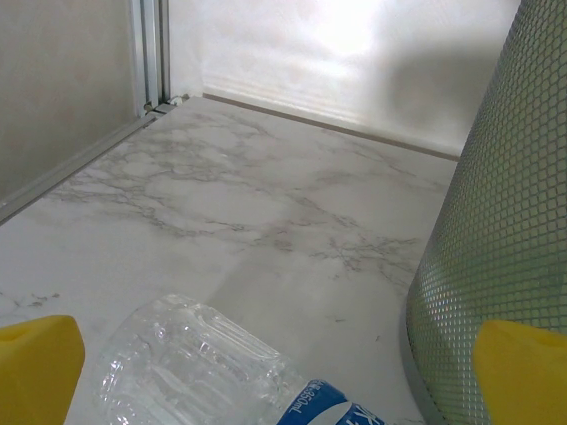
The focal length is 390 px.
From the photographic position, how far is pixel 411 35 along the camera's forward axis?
1.372ft

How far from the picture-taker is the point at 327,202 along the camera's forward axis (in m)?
0.349

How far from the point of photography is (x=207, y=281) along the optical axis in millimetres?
255

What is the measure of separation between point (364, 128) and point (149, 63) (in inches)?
11.24

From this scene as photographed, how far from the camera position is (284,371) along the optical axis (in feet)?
0.493

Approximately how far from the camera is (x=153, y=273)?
254 mm

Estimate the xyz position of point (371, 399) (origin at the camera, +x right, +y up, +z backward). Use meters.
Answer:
(0.046, -0.099, -0.206)

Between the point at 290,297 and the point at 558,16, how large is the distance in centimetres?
19.4

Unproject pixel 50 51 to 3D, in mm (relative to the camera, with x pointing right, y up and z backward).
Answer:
(-221, 153, -364)

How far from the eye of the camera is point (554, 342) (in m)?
0.079

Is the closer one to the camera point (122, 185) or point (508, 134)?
point (508, 134)

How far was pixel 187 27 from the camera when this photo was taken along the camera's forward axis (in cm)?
48.3

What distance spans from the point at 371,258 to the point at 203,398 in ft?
0.615

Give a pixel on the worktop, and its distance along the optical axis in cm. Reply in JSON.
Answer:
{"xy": [255, 198], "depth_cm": 34.0}

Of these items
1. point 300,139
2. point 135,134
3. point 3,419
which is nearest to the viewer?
point 3,419

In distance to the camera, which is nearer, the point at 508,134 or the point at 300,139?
the point at 508,134

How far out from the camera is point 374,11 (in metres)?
0.415

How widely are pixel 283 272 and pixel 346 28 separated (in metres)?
0.299
